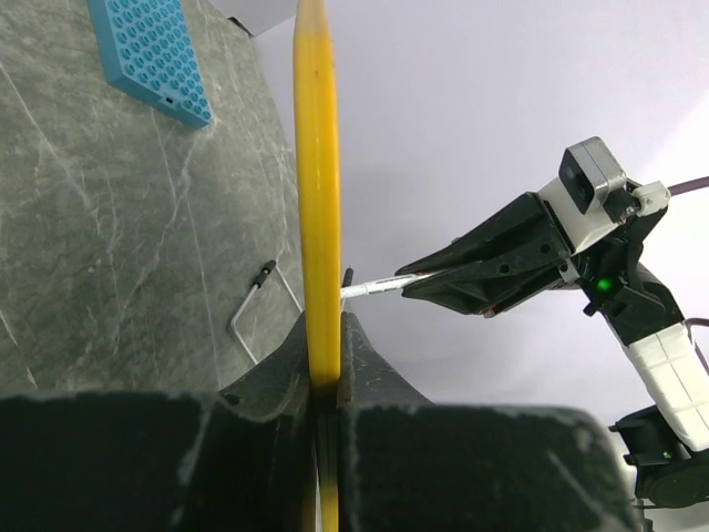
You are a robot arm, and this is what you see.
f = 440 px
1. Please tell me the depth of the spot at 543,139 as seen from the camera. Measure in centimeters. Roughly is fine. Reply in plain English.
Depth: 74 cm.
2. Looking at this photo, what's the depth of the spot at 660,297, in centimeters? Roughly is fine. Reply in plain English.
39 cm from the camera.
3. whether the spot at 99,186 is farther from the viewer than the spot at 480,369
No
4. Can you tell if the spot at 656,31 is more than 30 cm away from the camera?
Yes
5. Check whether the distance from the camera to the spot at 670,84 is below 100 cm.
Yes
6. Guess how far the spot at 421,446 is from the lens. Measure in centimeters. Roughly is fine. Reply in plain English.
That's 3 cm.
7. How distant is the spot at 480,369 from the spot at 660,297, in centimeters? Roughly is fine. Reply in plain English.
roughly 48 cm
